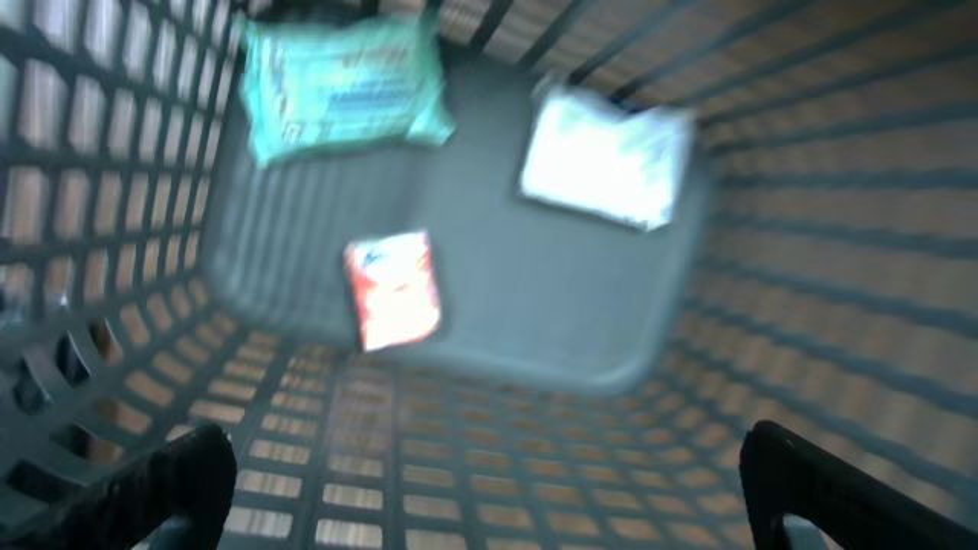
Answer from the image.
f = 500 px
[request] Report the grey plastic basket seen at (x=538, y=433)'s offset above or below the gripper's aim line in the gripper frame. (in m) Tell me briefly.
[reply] It's 0.156 m down.
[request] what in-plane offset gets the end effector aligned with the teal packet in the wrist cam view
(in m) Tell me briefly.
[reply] Move 0.091 m to the left and 0.044 m up.
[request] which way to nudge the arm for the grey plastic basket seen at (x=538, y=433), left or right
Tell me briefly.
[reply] The answer is right.
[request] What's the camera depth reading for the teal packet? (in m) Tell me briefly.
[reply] That's 0.300 m.
